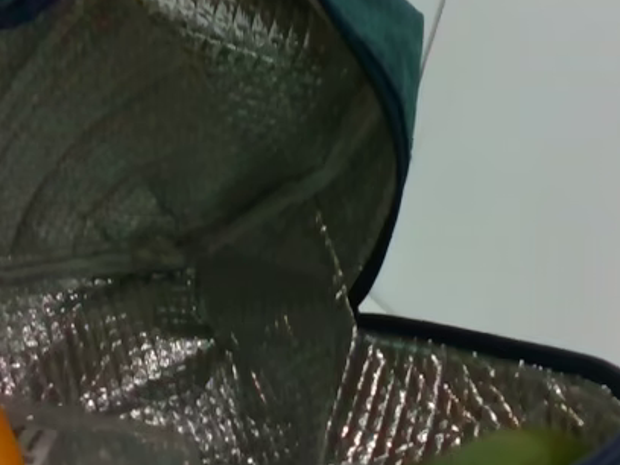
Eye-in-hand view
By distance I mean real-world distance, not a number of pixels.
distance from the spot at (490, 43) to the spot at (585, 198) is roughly 9.2 cm
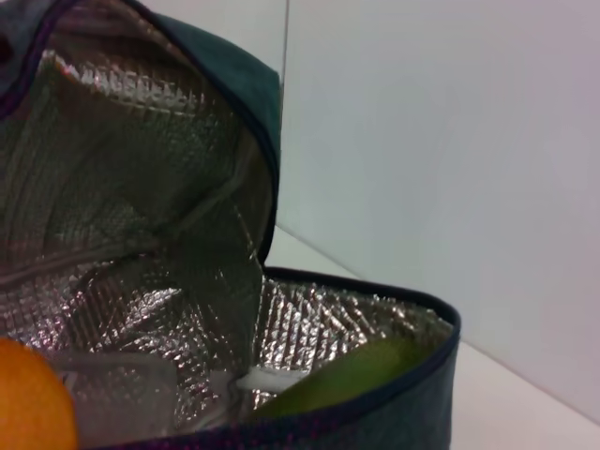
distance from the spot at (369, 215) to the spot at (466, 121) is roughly 12.4 cm
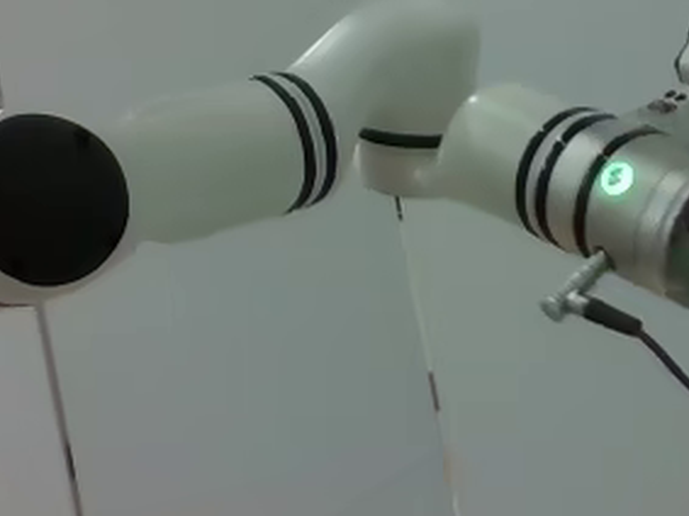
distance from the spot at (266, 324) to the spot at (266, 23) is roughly 32.4 cm
